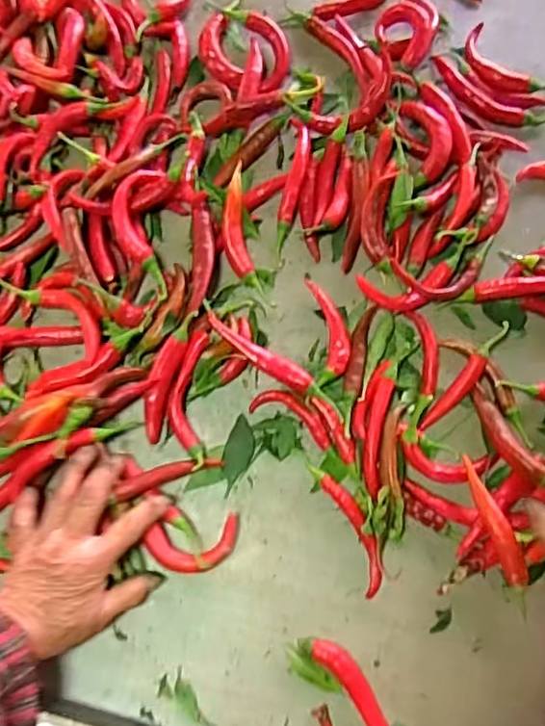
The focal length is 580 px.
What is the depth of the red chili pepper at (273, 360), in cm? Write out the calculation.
Edges: (209, 323), (326, 397)
Physical size ~ 12.2 cm
Apparent size = sqrt((326 - 209)**2 + (397 - 323)**2) = 138 px
Depth = focal length * physical size / apparent size = 580 * 12.2 / 138 = 51.3 cm
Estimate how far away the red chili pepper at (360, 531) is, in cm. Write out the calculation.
Edges: (316, 469), (372, 598)
Physical size ~ 11.8 cm
Apparent size = sqrt((372 - 316)**2 + (598 - 469)**2) = 141 px
Depth = focal length * physical size / apparent size = 580 * 11.8 / 141 = 48.5 cm
